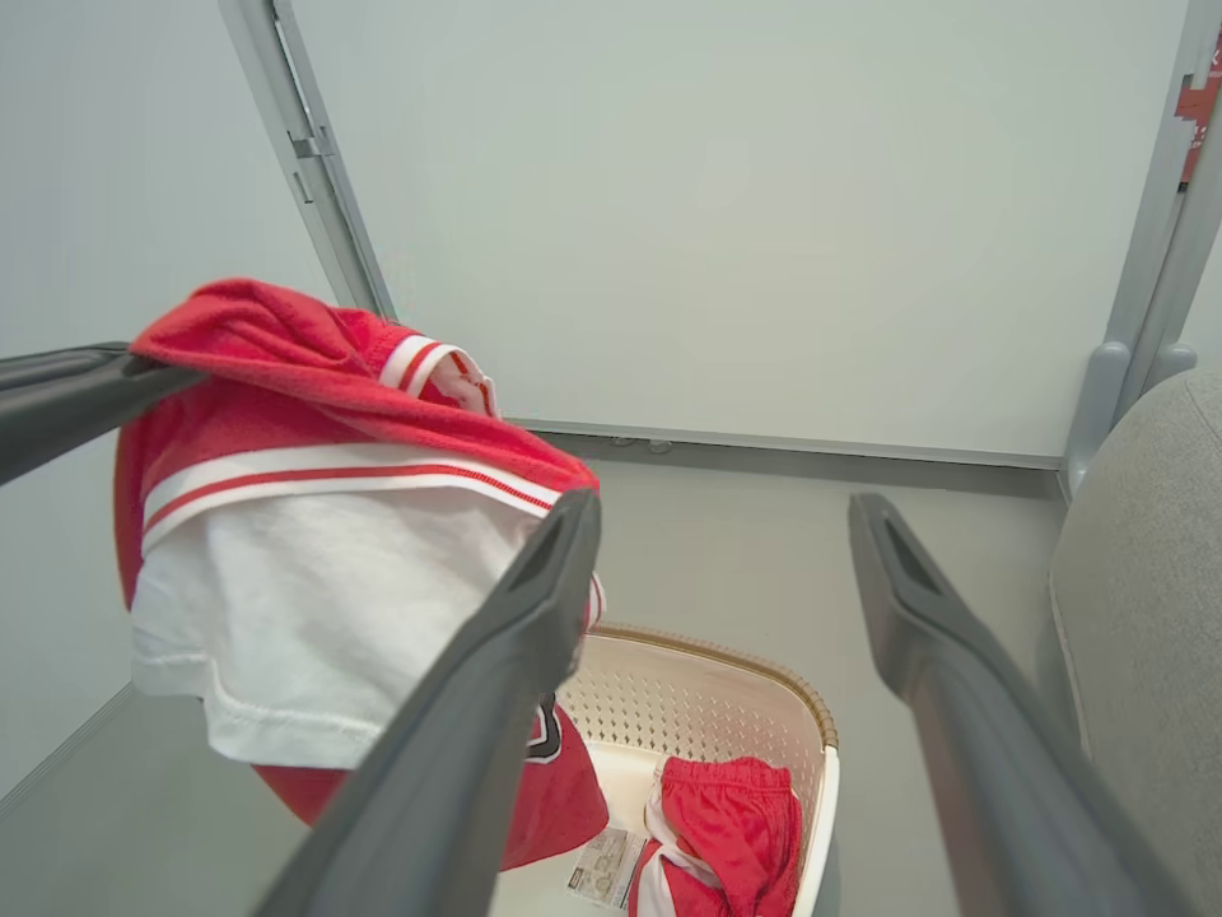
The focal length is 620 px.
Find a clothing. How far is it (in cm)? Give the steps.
Pixel: (336, 494)
Edge pixels: (136, 684), (429, 339)
Apparent size = sqrt((429 - 136)**2 + (684 - 339)**2) = 453 px
Actual size ~ 15.1 cm
Depth = focal length * actual size / apparent size = 620 * 15.1 / 453 = 20.7 cm
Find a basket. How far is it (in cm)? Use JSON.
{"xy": [665, 696], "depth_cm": 52.6}
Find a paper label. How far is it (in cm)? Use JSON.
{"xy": [602, 876], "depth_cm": 48.0}
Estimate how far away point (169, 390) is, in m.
0.183
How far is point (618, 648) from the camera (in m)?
0.516
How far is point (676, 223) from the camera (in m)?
0.745
